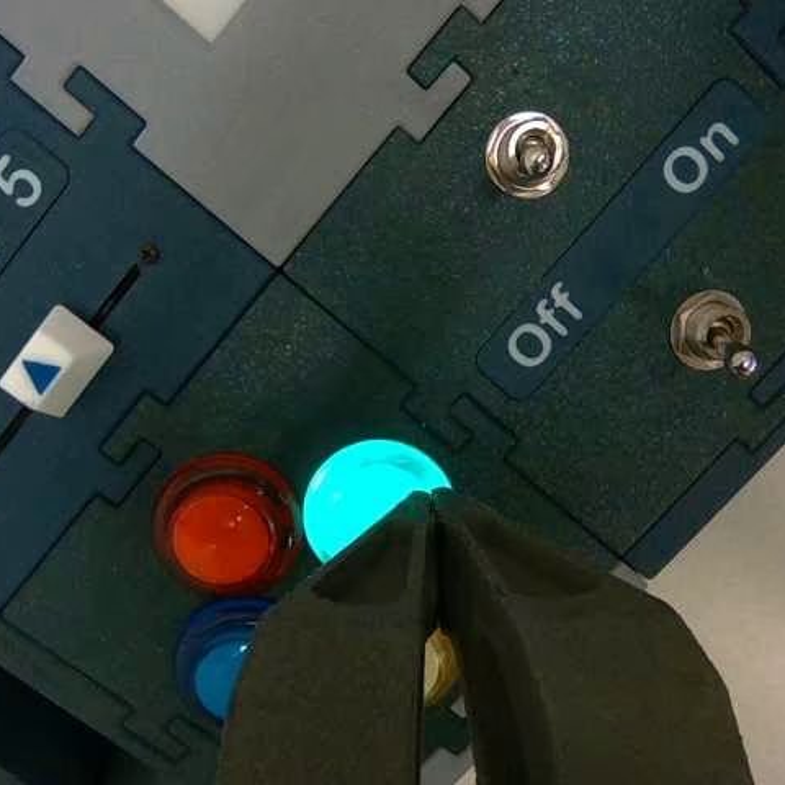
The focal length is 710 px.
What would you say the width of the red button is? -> About 30 mm.
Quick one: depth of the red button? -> About 146 mm.
